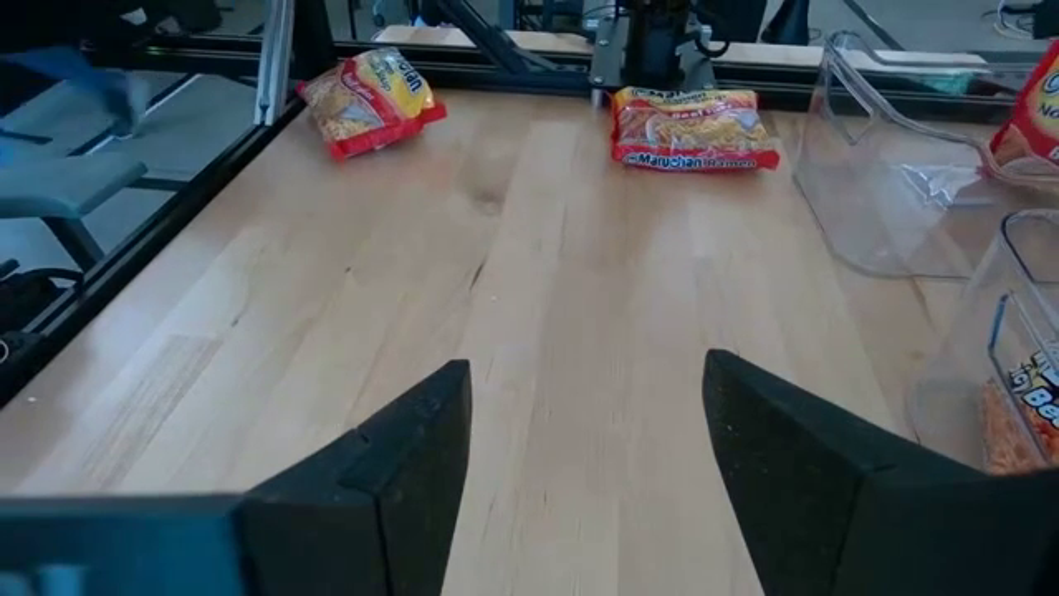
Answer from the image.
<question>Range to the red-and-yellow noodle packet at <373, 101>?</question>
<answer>46.3 centimeters.</answer>
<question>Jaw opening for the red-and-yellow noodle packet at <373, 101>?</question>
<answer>9.8 centimeters.</answer>
